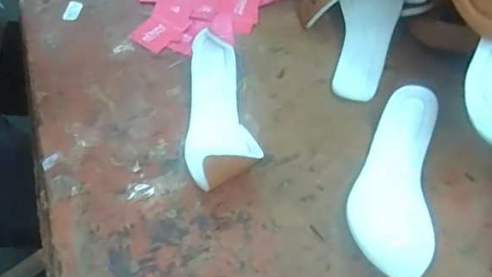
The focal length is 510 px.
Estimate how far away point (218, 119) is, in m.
0.538
